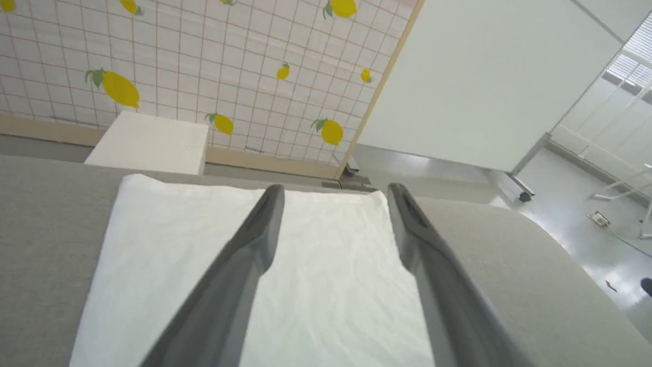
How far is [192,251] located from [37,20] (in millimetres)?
702

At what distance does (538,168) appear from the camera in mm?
2124

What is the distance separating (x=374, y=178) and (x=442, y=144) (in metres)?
0.40

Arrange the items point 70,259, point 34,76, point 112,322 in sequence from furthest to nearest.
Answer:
point 34,76
point 70,259
point 112,322

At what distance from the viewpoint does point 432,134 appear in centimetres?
123.2

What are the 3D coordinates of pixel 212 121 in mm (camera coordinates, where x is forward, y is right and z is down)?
(772, -332, -181)

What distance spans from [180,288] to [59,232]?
0.12 metres

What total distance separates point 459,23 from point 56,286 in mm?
1165

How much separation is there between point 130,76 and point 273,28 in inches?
14.85

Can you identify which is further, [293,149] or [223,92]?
[293,149]

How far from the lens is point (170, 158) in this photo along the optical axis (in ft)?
2.07

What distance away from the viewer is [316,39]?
0.68 m

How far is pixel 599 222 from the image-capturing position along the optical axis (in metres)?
1.72

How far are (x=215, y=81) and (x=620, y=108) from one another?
11.297 feet

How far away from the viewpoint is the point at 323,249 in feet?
0.98

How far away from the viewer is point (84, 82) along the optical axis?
0.63 metres

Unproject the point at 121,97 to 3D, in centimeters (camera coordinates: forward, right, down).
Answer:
(67.1, -53.2, -22.3)

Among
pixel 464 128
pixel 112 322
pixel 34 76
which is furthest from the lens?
pixel 464 128

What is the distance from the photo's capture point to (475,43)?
969mm

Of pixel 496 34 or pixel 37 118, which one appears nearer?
pixel 37 118

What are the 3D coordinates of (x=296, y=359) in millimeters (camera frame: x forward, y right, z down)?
(206, -23, 134)

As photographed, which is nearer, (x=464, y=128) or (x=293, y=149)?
(x=293, y=149)

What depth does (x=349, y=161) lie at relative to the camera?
1041 millimetres
